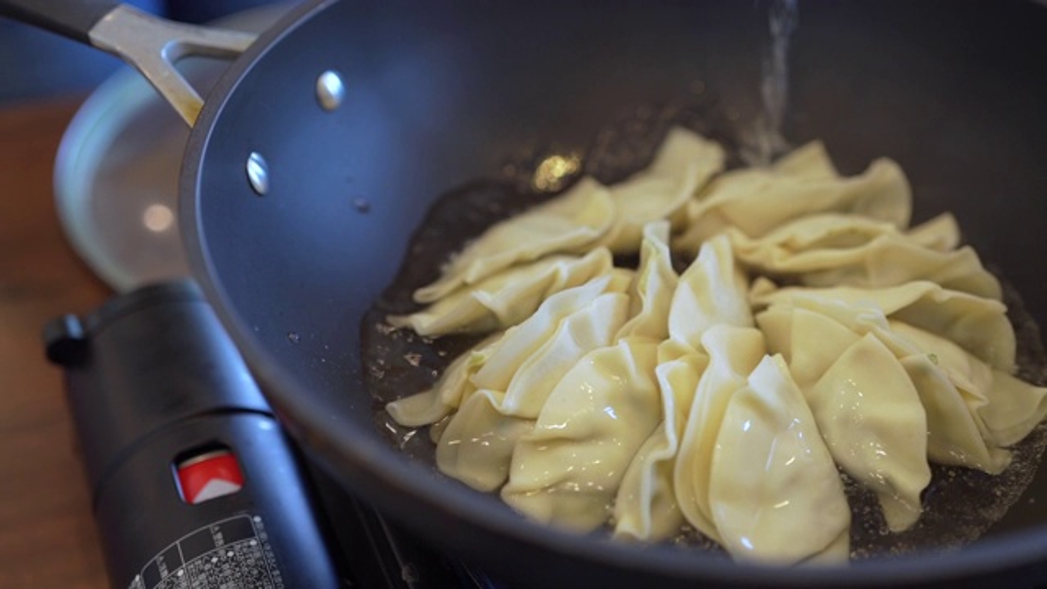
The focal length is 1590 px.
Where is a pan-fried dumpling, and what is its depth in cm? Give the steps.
Location: (861, 256)
Opposite edges: (730, 236), (998, 282)
Apparent span = sqrt((998 - 730)^2 + (282 - 236)^2) = 272 px
True span: about 9.0 cm
Distance = focal length * true span / apparent span = 1590 * 9.0 / 272 = 52.6 cm
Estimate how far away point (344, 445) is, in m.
0.372
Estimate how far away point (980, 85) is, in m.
0.532
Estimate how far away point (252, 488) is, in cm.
43.9
